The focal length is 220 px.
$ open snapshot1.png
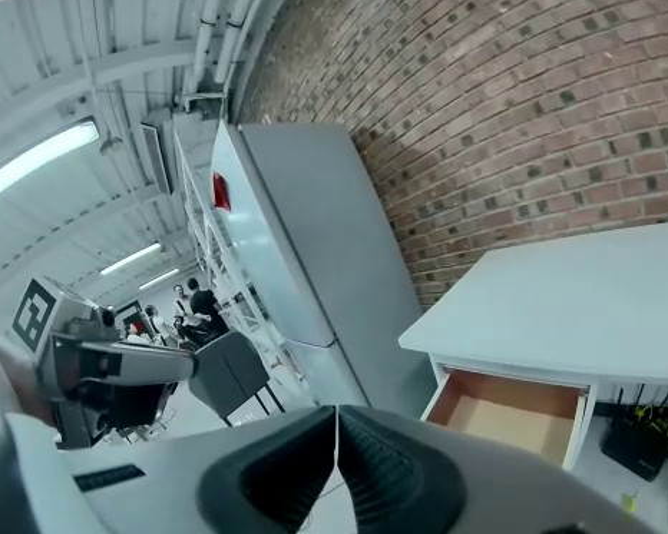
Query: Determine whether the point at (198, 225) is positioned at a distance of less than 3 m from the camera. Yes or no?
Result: yes
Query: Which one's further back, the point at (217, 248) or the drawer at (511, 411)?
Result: the point at (217, 248)
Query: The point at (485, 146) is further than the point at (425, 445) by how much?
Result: approx. 0.57 m
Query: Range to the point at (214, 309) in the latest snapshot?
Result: approx. 3.42 m
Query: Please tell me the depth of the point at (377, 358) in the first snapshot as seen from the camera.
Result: approx. 0.82 m
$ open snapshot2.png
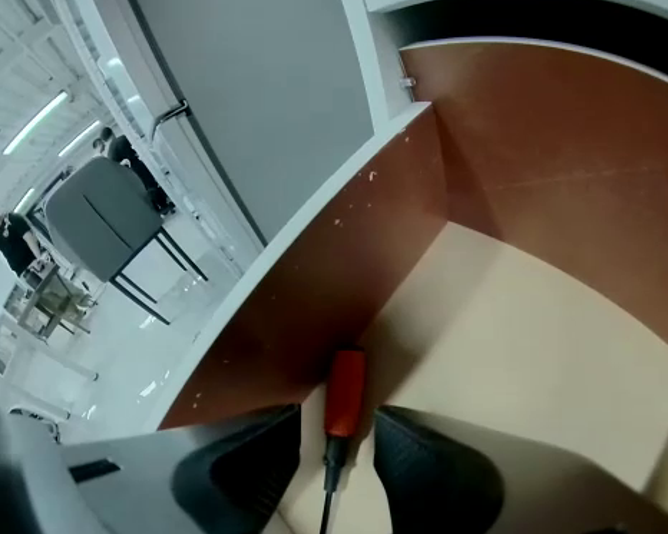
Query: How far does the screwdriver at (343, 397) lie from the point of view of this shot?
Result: approx. 0.12 m
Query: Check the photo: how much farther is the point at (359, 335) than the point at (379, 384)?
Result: approx. 0.02 m
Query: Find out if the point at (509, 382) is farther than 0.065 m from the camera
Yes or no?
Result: yes
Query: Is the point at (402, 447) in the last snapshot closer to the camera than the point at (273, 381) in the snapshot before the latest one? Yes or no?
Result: yes
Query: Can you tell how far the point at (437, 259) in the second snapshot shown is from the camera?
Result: approx. 0.16 m
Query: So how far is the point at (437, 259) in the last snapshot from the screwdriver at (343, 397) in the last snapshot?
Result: approx. 0.12 m
